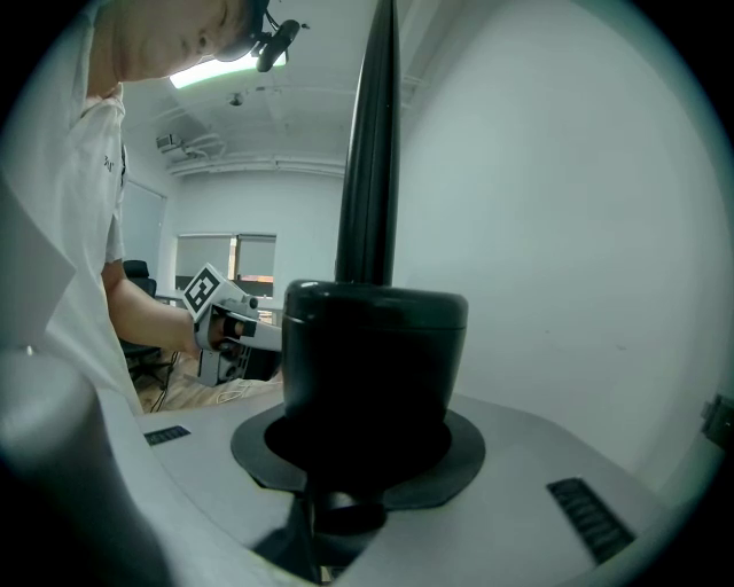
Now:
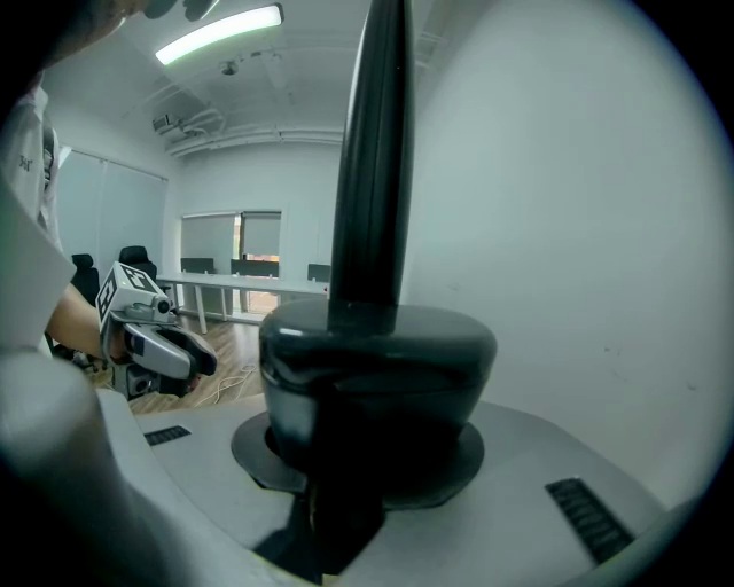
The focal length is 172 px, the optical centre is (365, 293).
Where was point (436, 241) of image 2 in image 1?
[416, 263]
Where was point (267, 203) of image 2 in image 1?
[263, 227]
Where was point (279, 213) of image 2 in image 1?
[274, 237]
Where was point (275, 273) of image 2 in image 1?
[269, 293]
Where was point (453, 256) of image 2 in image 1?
[430, 275]
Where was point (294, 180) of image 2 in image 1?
[288, 206]
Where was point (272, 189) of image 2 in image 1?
[268, 214]
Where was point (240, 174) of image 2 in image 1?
[237, 198]
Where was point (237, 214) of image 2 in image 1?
[233, 236]
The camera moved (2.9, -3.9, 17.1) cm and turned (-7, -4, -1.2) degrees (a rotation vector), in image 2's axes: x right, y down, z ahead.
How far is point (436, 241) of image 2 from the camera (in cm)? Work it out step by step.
In image 1: (416, 263)
Lens distortion: small
Corrected for the turn = (416, 263) rotated by (7, 4, 1.2) degrees = (432, 241)
Shift in x = 432 - 436 = -4 px, too small to triangulate
Estimated depth ≈ 98.6 cm
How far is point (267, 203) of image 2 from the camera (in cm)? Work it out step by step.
In image 1: (263, 227)
Lens distortion: too large to triangulate
Estimated depth ≈ 222.1 cm
